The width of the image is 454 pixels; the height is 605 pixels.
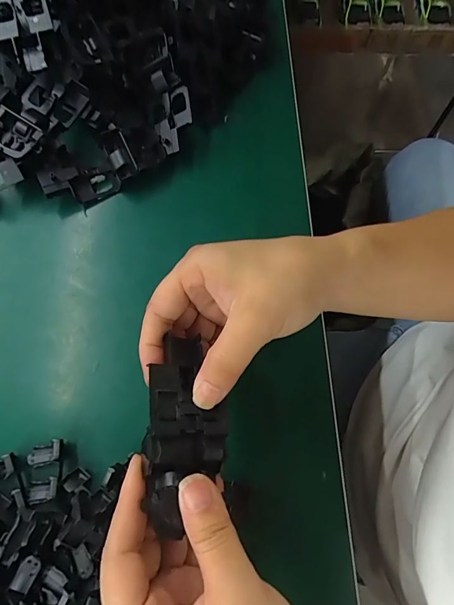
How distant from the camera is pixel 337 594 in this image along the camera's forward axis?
0.222m

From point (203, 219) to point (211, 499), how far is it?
0.235 meters

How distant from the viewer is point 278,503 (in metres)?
0.245

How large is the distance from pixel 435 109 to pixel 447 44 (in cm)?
71.5

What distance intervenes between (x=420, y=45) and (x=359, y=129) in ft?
1.940

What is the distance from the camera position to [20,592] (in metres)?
0.219

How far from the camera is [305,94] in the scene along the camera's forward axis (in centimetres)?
108.6

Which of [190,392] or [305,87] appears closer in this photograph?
[190,392]

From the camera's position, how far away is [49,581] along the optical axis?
225mm

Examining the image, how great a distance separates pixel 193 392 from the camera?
0.667 feet

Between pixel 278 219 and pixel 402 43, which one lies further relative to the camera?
pixel 402 43

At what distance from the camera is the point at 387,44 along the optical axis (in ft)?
2.228

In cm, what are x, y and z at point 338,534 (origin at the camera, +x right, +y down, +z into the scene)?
(7.0, 14.5, 23.9)

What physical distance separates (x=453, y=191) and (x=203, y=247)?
0.544m

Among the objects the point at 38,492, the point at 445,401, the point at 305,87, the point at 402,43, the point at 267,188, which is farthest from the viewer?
the point at 305,87

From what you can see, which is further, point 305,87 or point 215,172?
point 305,87

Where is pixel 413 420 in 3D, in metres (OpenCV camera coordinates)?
(0.163, 0.103, 0.334)

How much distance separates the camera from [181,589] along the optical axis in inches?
7.30

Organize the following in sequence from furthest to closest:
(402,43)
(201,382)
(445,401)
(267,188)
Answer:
(402,43)
(267,188)
(445,401)
(201,382)

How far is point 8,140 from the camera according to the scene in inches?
11.61

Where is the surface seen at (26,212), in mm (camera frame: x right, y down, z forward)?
(-165, -74, 315)

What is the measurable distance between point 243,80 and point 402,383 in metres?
0.326

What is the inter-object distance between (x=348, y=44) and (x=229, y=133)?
504mm
